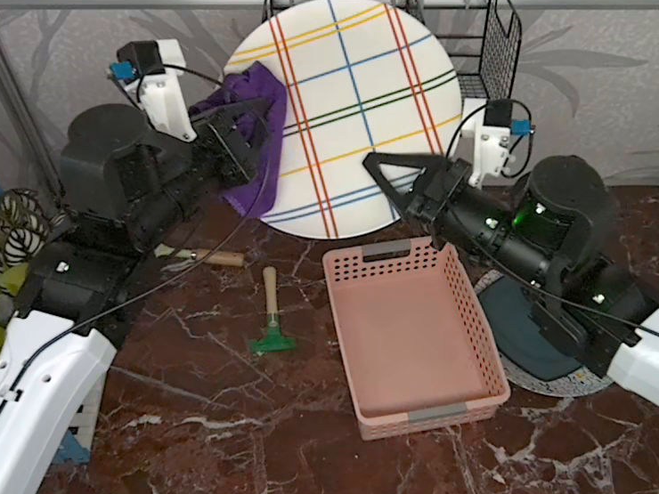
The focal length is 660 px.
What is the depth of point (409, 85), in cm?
64.9
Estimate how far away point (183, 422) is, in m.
0.939
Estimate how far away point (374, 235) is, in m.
0.617
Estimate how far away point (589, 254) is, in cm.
50.7
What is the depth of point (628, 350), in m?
0.500
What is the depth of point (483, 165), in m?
0.611
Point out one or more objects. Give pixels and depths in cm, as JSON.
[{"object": "pink plastic basket", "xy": [414, 335], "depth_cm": 100.2}]
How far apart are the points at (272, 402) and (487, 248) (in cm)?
50.2
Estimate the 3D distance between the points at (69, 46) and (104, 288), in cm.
71.8
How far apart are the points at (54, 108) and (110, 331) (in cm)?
79.0
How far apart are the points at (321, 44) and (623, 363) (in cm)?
41.5
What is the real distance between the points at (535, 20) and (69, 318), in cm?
85.3
